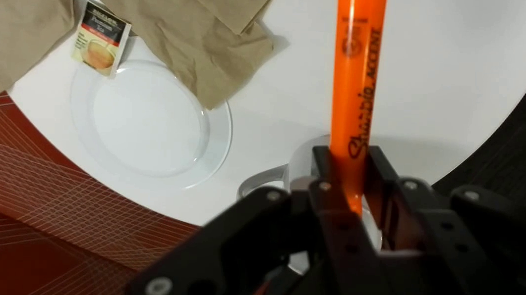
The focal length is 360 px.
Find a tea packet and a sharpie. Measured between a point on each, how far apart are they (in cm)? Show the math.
Tea packet: pixel (100, 40), depth ~ 36.3 cm
Sharpie: pixel (358, 70), depth ~ 13.3 cm
Offset in the image plane ~ 21.8 cm
Depth offset = 36.3 - 13.3 = 23.0 cm
Total distance = sqrt(offset in the image plane**2 + depth offset**2) = sqrt(21.8**2 + 23.0**2) = 31.7 cm
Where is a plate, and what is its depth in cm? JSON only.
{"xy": [150, 122], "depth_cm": 40.5}
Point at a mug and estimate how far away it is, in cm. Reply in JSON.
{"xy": [302, 162], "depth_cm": 34.2}
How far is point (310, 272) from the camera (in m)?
0.09
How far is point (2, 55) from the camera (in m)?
0.39
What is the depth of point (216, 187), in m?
0.43
